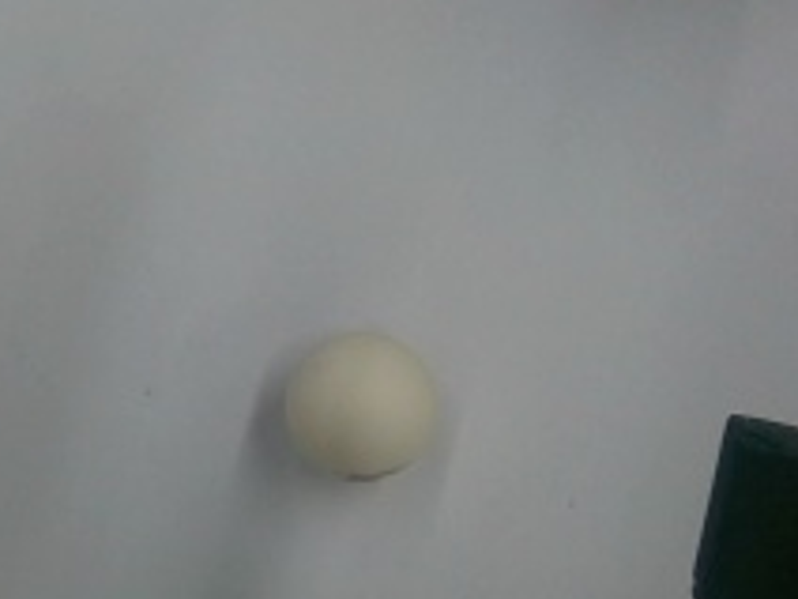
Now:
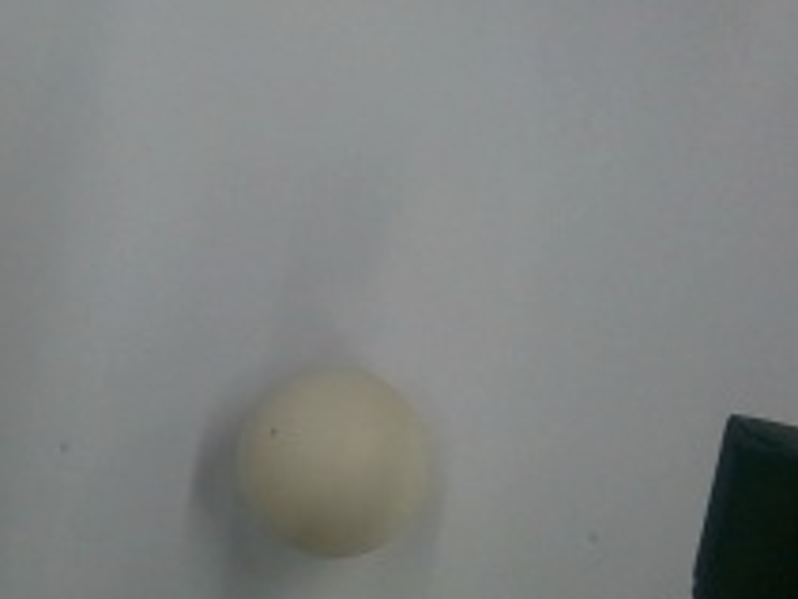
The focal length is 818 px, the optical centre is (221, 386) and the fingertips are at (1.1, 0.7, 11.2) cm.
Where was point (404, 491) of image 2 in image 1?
[413, 431]
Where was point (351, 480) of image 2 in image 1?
[370, 413]
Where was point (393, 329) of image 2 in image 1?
[415, 324]
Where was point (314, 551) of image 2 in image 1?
[338, 473]
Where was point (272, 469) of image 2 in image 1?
[309, 408]
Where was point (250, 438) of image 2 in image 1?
[292, 384]
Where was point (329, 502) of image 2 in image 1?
[351, 429]
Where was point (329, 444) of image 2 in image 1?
[354, 385]
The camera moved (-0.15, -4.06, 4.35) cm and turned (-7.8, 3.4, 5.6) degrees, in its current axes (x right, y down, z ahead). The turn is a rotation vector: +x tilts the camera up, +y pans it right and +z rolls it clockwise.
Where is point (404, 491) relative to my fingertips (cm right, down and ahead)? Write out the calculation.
Match in image 1: (413, 431)
Lens distortion: small
With the camera's turn undone = (413, 431) rotated by (7.8, -3.4, -5.6) degrees = (361, 303)
Shift in y = 303 - 491 = -188 px
Pixels from centre = 303 - 386 = -83 px
Depth = (focal length * move down - pixels from centre * move ahead) / shift = (818 * (-4.06) - (-83) * 4.35) / (-188) = (-3321.08 - (-361.05)) / (-188) = -2960.03 / (-188) = 15.7 cm
Right of the camera = (x - centre x) * depth / focal length = (404 - 221) * 15.7 / 818 = 3.5 cm
Down from the camera = (y - centre y) * depth / focal length = (491 - 386) * 15.7 / 818 = 2.0 cm
From the fingertips = (right, down, depth) - fingertips = (3.5, 2.0, 15.7) - (1.1, 0.7, 11.2) = (2.4, 1.3, 4.5) cm
Would the fingertips close on that exact spot? no
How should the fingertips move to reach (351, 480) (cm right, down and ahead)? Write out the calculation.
Match in image 1: (370, 413)
Lens distortion: small
With the camera's turn undone = (370, 413) rotated by (7.8, -3.4, -5.6) degrees = (318, 289)
Shift in y = 289 - 480 = -191 px
Pixels from centre = 289 - 386 = -97 px
Depth = (focal length * move down - pixels from centre * move ahead) / shift = (818 * (-4.06) - (-97) * 4.35) / (-191) = (-3321.08 - (-421.95)) / (-191) = -2899.13 / (-191) = 15.2 cm
Right of the camera = (x - centre x) * depth / focal length = (351 - 221) * 15.2 / 818 = 2.4 cm
Down from the camera = (y - centre y) * depth / focal length = (480 - 386) * 15.2 / 818 = 1.7 cm
From the fingertips = (right, down, depth) - fingertips = (2.4, 1.7, 15.2) - (1.1, 0.7, 11.2) = (1.3, 1.0, 4.0) cm
Would the fingertips close on that exact spot? no
